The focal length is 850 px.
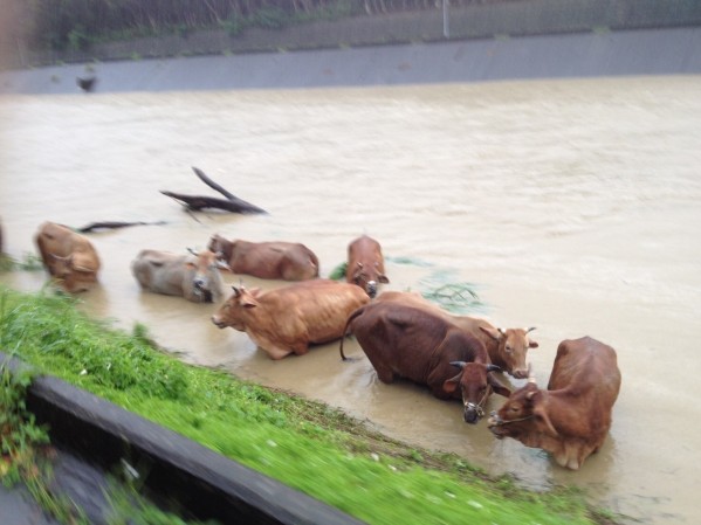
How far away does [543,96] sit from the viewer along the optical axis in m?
23.3

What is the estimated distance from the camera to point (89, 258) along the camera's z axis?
374 inches

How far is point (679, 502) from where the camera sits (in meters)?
4.96

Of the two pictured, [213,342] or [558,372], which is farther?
[213,342]

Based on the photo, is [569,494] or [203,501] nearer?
[203,501]

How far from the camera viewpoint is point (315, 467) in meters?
3.70

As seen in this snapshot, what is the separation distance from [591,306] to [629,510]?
137 inches

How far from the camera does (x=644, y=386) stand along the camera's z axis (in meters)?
6.42

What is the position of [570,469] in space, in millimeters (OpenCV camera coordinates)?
(1390, 1309, 5370)

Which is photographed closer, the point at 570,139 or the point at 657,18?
the point at 570,139

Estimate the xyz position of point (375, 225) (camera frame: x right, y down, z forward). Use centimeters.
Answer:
(35, -53, 1194)

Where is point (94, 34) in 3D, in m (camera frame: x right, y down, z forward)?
(-12.04, -10.72, 39.95)

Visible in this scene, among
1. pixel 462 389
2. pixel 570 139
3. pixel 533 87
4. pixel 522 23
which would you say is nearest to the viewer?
pixel 462 389

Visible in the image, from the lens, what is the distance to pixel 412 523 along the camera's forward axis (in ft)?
10.3

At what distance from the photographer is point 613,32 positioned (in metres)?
26.6

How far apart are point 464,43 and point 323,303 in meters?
24.1

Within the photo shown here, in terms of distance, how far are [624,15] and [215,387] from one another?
81.9 feet

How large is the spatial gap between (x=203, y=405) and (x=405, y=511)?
202cm

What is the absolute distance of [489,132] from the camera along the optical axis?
1925 centimetres

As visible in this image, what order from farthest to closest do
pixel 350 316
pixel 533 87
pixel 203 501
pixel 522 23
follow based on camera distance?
pixel 522 23
pixel 533 87
pixel 350 316
pixel 203 501

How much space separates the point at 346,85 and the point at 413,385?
2513cm

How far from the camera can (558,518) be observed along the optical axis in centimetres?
421

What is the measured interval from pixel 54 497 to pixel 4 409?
0.74 metres
